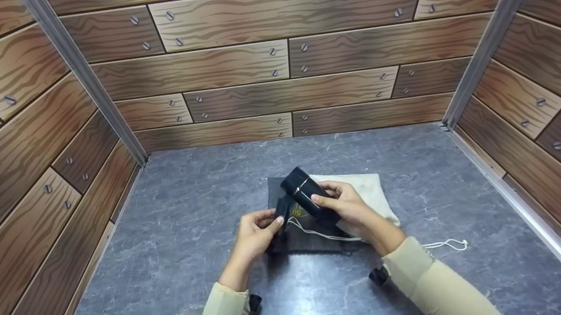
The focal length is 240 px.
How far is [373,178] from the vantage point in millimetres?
672

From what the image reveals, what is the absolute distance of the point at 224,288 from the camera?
424 mm

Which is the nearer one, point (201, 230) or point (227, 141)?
point (201, 230)

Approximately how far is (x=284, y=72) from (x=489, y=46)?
2.031 feet

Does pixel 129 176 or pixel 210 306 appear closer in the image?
pixel 210 306

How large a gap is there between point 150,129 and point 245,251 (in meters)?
0.637

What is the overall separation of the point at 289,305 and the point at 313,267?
98 mm

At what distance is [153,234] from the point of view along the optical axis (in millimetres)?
674

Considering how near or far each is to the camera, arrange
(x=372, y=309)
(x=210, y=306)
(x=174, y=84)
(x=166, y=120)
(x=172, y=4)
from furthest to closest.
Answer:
(x=166, y=120), (x=174, y=84), (x=172, y=4), (x=372, y=309), (x=210, y=306)

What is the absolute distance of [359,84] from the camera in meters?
0.796

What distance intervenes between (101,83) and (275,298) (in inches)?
30.72

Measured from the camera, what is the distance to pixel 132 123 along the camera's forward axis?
854mm

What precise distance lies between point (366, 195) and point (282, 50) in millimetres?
477

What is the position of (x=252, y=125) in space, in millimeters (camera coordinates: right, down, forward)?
(-73, -99, 890)

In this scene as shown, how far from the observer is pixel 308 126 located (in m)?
0.901

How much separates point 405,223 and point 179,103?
76.7 centimetres

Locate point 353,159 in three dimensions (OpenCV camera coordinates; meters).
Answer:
(0.275, 0.023, 0.797)

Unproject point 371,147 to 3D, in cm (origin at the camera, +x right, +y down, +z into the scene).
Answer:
(34.7, -1.9, 83.2)

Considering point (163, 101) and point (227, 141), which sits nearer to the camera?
point (163, 101)

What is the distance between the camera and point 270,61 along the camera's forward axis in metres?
0.725

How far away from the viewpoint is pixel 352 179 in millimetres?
662

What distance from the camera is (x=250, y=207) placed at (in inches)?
27.67

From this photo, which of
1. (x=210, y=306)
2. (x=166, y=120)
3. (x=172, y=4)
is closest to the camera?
(x=210, y=306)
